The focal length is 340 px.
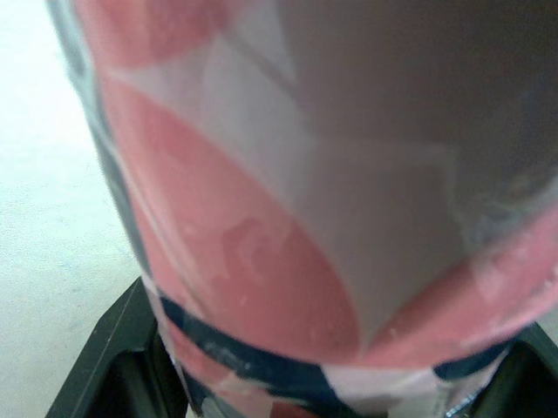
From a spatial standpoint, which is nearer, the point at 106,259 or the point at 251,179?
the point at 251,179

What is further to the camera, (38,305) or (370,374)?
(38,305)

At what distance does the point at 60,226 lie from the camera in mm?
100

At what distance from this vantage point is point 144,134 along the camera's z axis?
0.05 meters

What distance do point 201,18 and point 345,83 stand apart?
0.02 meters

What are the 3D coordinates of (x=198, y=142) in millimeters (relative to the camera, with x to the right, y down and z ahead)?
(-12, -9, 49)

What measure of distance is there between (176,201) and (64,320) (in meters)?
0.07

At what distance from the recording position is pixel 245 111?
4.8cm

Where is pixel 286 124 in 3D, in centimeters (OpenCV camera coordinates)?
(0.1, -1.2, 4.9)

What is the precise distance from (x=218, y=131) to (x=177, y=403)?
5.8cm

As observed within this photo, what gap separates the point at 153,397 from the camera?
0.213ft

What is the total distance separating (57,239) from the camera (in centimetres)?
9.9

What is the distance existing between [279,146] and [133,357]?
46 mm

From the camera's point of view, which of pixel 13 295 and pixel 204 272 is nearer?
pixel 204 272

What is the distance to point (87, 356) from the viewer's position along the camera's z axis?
6.1cm

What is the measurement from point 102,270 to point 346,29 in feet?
0.29

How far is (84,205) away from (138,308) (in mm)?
57

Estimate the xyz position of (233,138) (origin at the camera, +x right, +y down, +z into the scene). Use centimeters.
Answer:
(-0.7, -1.0, 4.8)

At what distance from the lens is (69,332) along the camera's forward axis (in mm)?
90

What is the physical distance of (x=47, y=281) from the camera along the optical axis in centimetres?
9.4

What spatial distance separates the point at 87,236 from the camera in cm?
10.1
